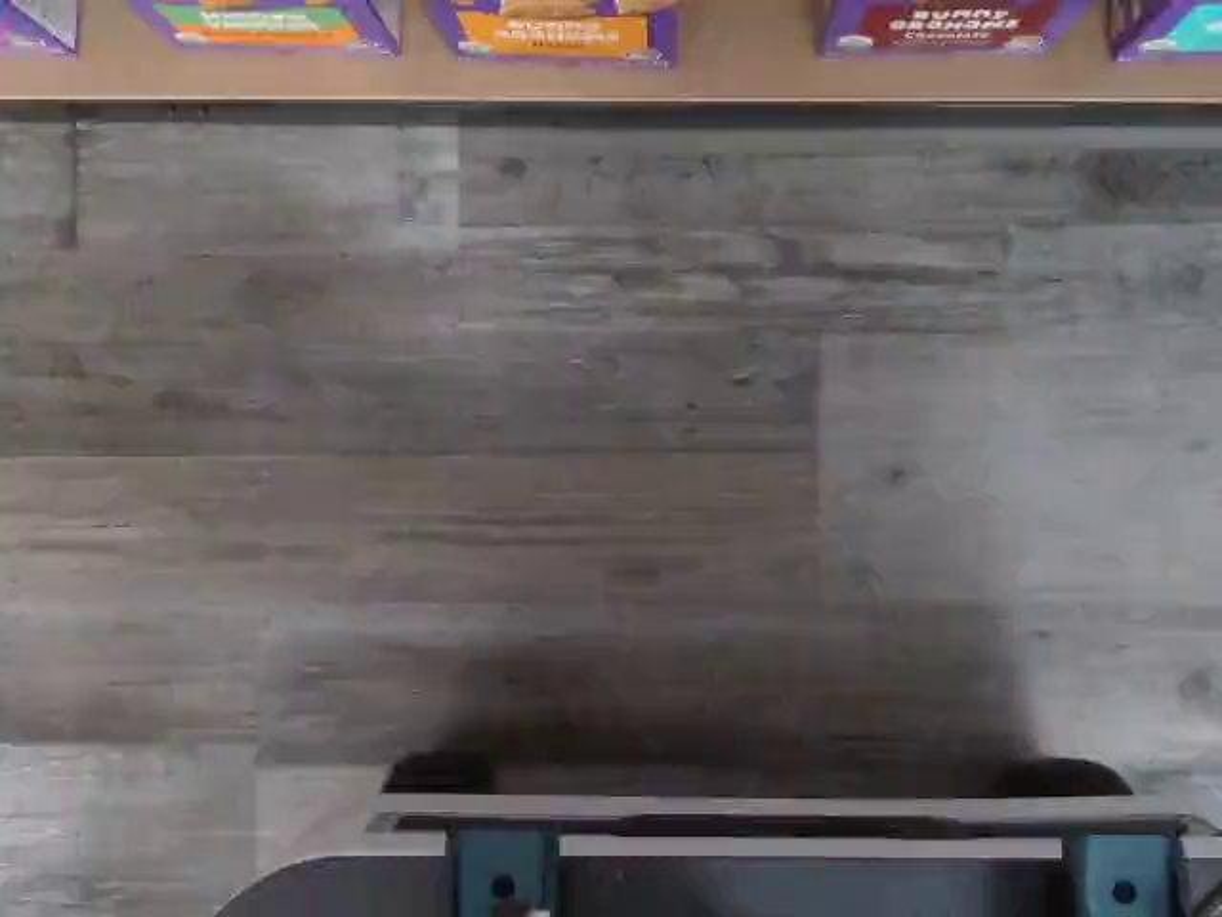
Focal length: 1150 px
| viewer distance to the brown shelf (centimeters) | 71.9 |
